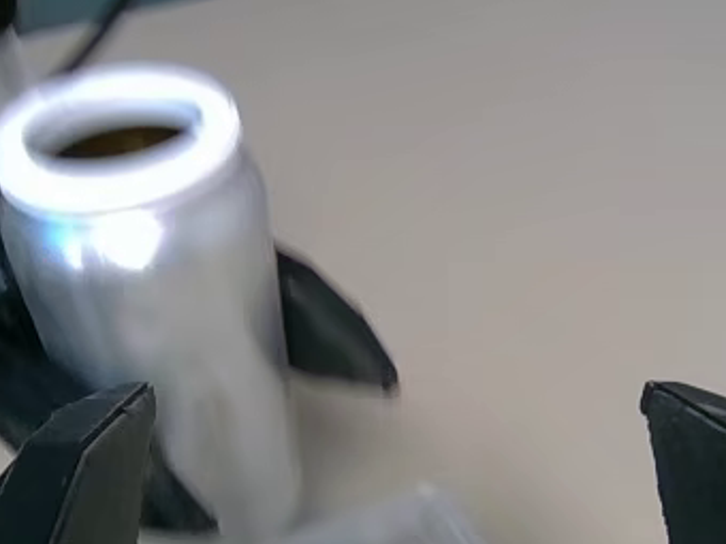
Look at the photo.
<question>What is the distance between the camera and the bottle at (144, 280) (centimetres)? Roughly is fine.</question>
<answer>about 16 cm</answer>
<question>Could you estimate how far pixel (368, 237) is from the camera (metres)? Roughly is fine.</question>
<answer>about 0.44 m</answer>
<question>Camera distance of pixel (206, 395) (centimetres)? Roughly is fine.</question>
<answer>about 19 cm</answer>
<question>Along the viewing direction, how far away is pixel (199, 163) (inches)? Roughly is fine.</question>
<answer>about 6 in</answer>
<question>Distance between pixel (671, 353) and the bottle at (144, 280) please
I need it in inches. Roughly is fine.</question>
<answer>about 10 in</answer>
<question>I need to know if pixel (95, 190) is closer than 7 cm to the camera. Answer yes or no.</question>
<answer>no</answer>
